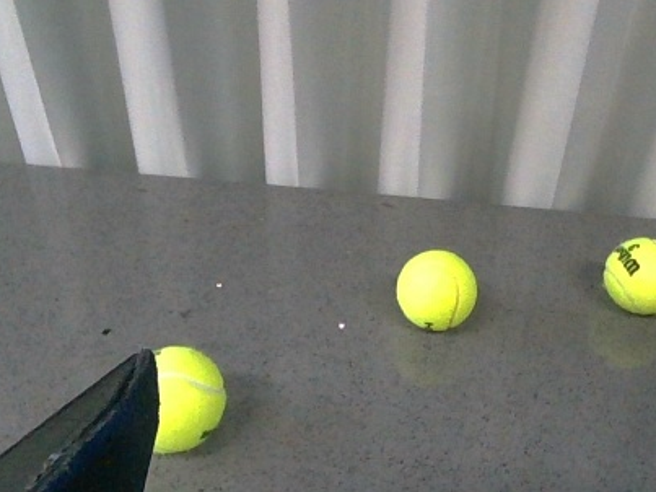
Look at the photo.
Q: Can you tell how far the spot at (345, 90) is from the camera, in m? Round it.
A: 0.73 meters
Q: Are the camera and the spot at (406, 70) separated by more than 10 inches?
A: Yes
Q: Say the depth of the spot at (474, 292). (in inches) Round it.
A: 21 inches
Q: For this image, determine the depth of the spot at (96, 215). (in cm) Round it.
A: 71 centimeters
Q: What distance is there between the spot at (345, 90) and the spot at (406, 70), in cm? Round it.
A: 8 centimeters
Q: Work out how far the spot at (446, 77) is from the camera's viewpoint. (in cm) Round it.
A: 68 centimeters
